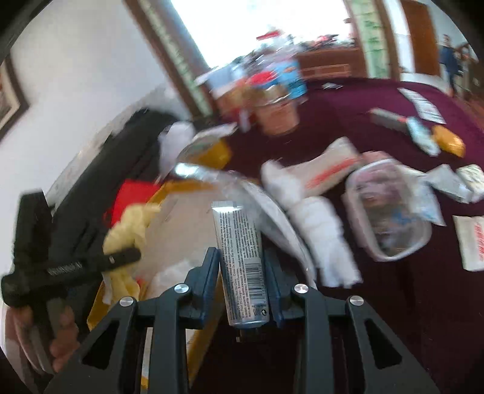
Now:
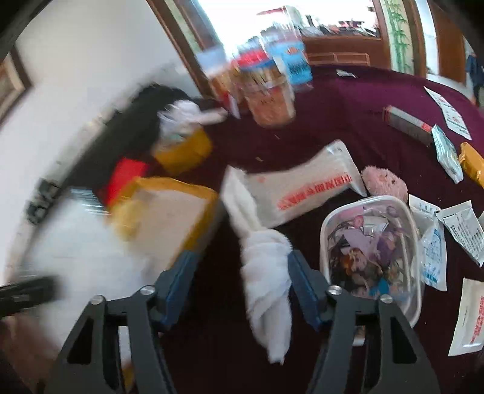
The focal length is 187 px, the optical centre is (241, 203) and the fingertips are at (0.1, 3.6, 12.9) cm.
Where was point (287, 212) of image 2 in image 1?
[314, 190]
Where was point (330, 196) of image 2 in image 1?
[343, 174]
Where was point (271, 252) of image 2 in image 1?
[322, 207]
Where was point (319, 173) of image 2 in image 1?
[333, 159]
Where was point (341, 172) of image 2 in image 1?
[349, 156]
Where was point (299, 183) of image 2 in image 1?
[320, 168]
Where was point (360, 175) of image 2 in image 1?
[362, 157]
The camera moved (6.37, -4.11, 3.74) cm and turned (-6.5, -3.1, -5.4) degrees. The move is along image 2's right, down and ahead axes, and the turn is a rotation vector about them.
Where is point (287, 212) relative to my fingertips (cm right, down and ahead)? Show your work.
Match in image 1: (314, 190)
Lens distortion: too large to triangulate
Depth ≈ 17.5 cm
Right of the camera = (x − centre x) × depth / focal length = (287 − 241) × 17.5 / 187 = 4.3 cm
Down from the camera = (y − centre y) × depth / focal length = (212 − 203) × 17.5 / 187 = 0.8 cm
From the fingertips = (right, down, depth) − fingertips = (4.3, 0.8, 17.5) − (0.1, 3.6, 12.9) = (4.2, -2.8, 4.6) cm
Would the fingertips close on that exact spot? no
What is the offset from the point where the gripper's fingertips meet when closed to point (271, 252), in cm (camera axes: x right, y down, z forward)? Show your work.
Match in image 1: (322, 207)
Lens distortion: too large to triangulate
Depth ≈ 12.5 cm
Right of the camera = (x − centre x) × depth / focal length = (271 − 241) × 12.5 / 187 = 2.0 cm
Down from the camera = (y − centre y) × depth / focal length = (252 − 203) × 12.5 / 187 = 3.3 cm
From the fingertips = (right, down, depth) − fingertips = (2.0, 3.3, 12.5) − (0.1, 3.6, 12.9) = (1.9, -0.3, -0.4) cm
Would the fingertips close on that exact spot? maybe
